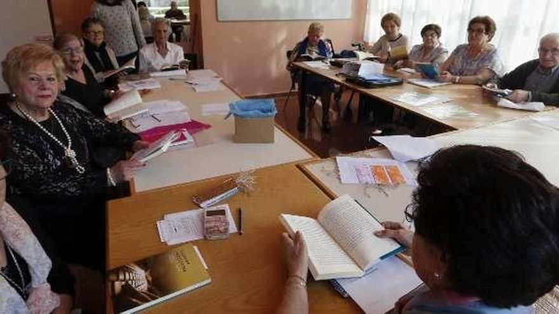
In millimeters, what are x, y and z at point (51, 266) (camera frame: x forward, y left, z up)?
(1306, 760, -364)

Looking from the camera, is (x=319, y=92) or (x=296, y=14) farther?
(x=296, y=14)

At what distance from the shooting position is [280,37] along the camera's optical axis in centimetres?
553

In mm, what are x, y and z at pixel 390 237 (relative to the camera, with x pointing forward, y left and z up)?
(1127, -319, -232)

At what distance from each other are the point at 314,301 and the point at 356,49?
15.5ft

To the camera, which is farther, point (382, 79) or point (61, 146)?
point (382, 79)

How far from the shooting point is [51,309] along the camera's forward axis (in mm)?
1271

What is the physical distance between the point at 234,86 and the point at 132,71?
6.52 feet

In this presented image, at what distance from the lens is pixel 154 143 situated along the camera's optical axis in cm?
186

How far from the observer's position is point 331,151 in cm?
379

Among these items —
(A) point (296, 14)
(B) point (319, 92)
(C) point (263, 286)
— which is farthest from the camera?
(A) point (296, 14)

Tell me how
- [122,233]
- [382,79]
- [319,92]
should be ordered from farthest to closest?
[319,92] → [382,79] → [122,233]

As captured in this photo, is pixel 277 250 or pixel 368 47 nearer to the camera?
pixel 277 250

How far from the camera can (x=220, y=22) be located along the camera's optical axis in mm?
5137

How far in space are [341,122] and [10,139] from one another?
3.69 meters

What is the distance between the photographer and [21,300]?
1134mm

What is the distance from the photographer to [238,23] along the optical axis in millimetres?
5238

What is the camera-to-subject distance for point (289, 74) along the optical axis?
18.9ft

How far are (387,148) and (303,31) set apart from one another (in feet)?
13.7

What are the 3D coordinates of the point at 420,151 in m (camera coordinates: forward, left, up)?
(1.79, -0.65, 0.03)

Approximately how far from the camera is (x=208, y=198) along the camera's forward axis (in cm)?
139

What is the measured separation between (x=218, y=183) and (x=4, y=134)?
75 cm

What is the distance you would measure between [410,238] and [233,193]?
0.64 meters
